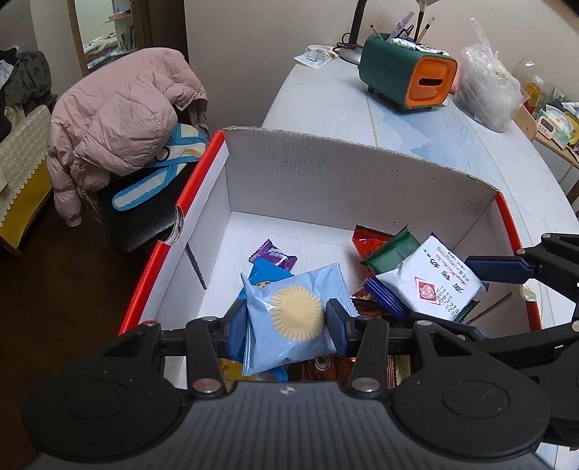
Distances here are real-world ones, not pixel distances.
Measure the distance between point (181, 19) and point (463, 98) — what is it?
91.25 inches

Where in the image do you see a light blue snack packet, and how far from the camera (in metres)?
(290, 321), 0.140 metres

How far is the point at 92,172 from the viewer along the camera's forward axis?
2.087ft

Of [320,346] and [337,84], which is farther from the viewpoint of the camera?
[337,84]

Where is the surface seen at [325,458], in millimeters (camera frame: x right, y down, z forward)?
(7, 41, 38)

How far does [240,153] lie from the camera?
23.6 centimetres

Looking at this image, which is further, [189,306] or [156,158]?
[156,158]

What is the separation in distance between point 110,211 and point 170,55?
0.532 metres

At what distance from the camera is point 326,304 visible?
5.78 inches

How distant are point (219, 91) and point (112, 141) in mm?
599

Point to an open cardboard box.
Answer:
[325, 181]

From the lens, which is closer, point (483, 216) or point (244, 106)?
point (483, 216)

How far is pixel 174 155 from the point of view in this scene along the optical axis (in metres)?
0.768

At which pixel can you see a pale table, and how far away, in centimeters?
(325,105), 46.7 centimeters

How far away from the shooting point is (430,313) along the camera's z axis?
0.484ft

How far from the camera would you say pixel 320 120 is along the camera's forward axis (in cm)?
43.1

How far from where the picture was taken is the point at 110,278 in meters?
0.957

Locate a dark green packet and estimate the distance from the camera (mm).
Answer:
(393, 249), 196 mm

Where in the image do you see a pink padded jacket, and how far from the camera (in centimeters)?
(119, 119), 57.6 centimeters

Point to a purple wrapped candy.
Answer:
(273, 255)

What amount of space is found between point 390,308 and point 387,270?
3.3 centimetres

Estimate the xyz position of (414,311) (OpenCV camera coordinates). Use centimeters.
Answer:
(8.0, 4.4, 15.2)

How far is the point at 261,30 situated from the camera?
2.524 feet
